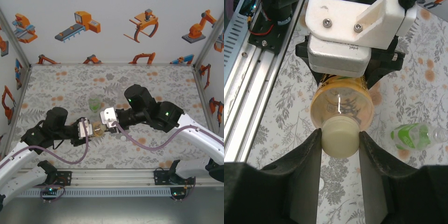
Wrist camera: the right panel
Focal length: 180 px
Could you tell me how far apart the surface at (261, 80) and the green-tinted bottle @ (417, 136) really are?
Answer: Around 370 mm
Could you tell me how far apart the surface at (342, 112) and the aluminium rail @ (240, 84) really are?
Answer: Around 333 mm
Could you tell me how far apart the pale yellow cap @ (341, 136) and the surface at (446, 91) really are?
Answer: Around 581 mm
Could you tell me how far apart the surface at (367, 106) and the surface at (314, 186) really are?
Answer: Around 89 mm
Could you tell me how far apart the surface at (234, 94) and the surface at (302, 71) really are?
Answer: Around 159 mm
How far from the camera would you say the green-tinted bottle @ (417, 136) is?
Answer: Around 391 mm
